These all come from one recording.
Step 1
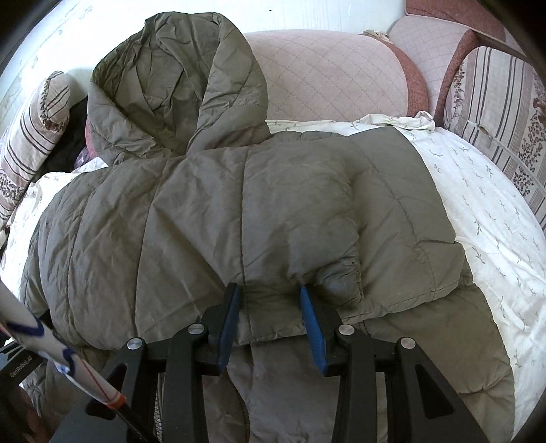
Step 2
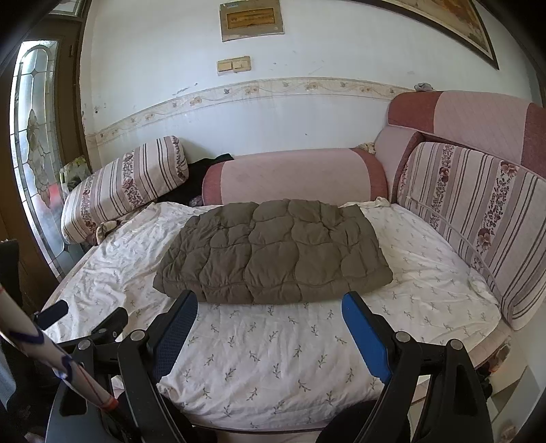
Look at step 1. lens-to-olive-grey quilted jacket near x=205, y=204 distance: 126 mm
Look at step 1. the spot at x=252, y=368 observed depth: 98 mm
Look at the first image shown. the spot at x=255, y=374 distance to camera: 94 mm
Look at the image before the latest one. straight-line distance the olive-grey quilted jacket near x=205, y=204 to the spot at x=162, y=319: 73 mm
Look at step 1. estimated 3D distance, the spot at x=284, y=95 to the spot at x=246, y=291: 323 mm
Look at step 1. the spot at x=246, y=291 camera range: 106 mm
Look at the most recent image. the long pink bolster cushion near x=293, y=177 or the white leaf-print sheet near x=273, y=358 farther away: the long pink bolster cushion
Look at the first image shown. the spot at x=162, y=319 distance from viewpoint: 94 mm
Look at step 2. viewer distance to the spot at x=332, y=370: 274 mm
